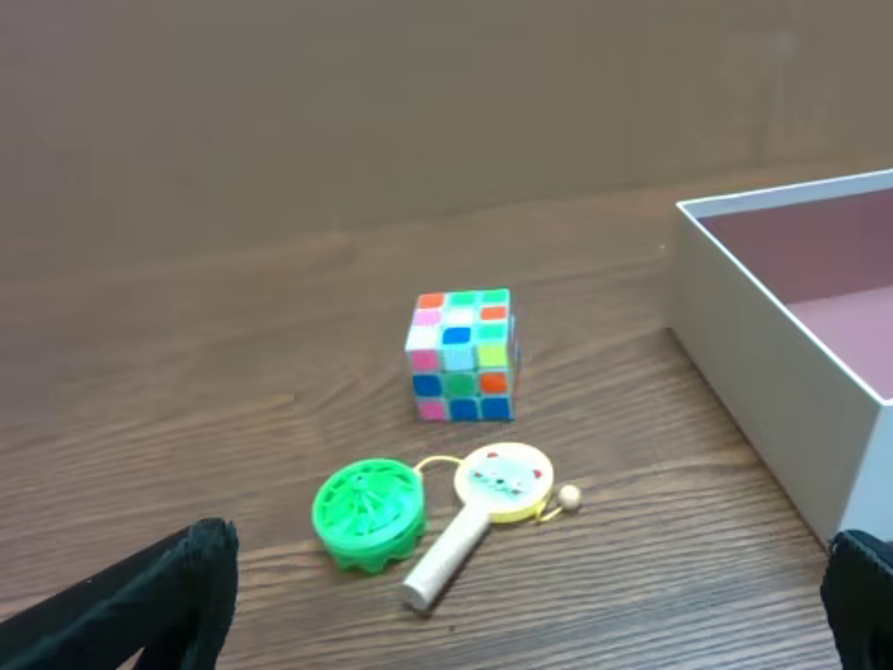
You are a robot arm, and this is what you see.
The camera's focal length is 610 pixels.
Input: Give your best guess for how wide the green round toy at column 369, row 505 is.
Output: ~5 centimeters.
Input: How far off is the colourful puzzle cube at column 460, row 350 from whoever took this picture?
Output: ~33 centimeters.
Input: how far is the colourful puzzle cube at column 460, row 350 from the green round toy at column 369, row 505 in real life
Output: ~9 centimeters.
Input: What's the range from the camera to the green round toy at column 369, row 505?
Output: ~28 centimeters.
